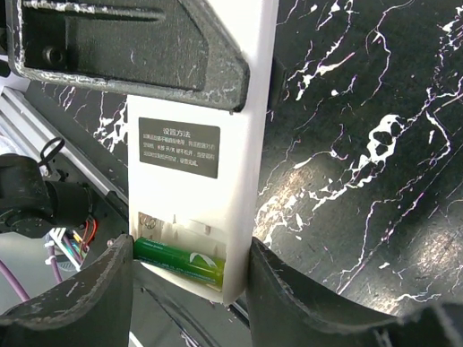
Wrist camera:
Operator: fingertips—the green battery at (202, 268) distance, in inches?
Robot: About 0.9 in
